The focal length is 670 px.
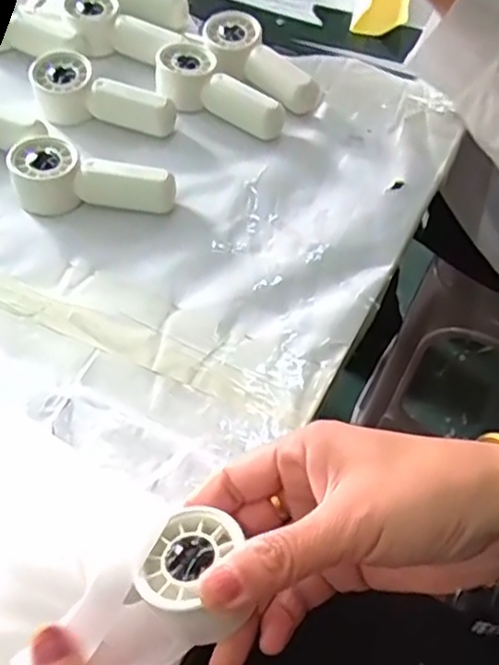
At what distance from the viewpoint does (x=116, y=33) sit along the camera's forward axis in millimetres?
577

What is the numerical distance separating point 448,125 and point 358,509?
1.295 ft

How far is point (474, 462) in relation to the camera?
0.861 ft

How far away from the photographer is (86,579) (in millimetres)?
277

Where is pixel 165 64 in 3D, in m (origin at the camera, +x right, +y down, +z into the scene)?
(-0.065, -0.209, 0.536)

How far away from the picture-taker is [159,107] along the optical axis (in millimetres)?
515

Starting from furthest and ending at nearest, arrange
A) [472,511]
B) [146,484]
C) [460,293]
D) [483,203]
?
[460,293]
[483,203]
[146,484]
[472,511]

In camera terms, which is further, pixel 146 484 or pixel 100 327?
pixel 100 327

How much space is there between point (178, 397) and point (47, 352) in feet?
0.284

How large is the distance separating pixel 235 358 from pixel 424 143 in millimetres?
250

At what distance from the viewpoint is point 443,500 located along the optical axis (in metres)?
0.251

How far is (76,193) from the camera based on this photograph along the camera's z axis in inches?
18.74

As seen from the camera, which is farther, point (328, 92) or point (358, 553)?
point (328, 92)

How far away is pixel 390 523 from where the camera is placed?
0.252 m

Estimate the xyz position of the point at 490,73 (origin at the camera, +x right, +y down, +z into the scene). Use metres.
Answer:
(0.171, -0.184, 0.481)

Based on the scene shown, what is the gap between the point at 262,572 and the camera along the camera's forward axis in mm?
251

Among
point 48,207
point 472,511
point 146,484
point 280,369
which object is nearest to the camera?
point 472,511

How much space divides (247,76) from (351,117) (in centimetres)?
9.1

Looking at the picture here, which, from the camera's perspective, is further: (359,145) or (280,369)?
(359,145)

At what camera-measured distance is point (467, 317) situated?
85.2 cm

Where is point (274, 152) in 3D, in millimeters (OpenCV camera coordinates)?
(19, -138, 522)

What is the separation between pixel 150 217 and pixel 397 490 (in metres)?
0.296

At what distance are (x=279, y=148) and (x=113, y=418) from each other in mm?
257
